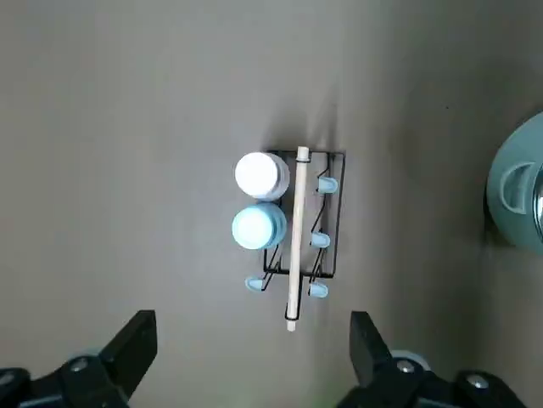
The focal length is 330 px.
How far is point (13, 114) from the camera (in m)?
0.62
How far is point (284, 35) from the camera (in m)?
0.54
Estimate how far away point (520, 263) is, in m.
0.57
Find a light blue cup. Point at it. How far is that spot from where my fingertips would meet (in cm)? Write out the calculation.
Where the fingertips would meet: pixel (255, 315), depth: about 15.6 cm
Light blue cup: pixel (259, 225), depth: about 43.8 cm
Forward = object depth - fingertip depth = 43.8 - 15.6 = 28.2 cm
Right of the fingertips: about -1.0 cm
Down from the fingertips: about -2.8 cm
Distance = sqrt(forward^2 + right^2 + down^2) = sqrt(28.2^2 + (-1.0)^2 + (-2.8)^2) = 28.4 cm
